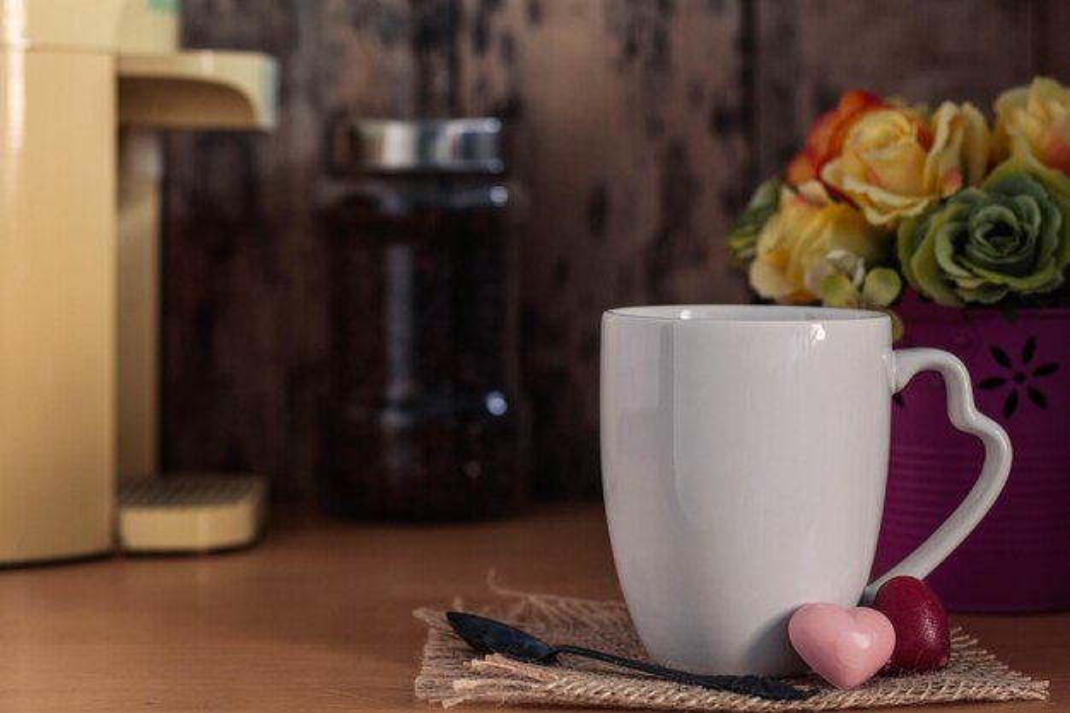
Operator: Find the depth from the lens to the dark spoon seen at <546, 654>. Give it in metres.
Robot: 0.784 m.
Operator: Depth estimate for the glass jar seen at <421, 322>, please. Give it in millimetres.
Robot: 1065 mm.
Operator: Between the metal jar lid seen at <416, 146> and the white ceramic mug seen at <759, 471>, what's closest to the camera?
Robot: The white ceramic mug.
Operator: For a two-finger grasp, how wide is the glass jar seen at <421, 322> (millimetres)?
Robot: 73 mm.
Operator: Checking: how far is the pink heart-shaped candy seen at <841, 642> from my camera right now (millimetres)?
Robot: 754 mm.
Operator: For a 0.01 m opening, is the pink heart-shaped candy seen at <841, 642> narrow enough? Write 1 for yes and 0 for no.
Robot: 0
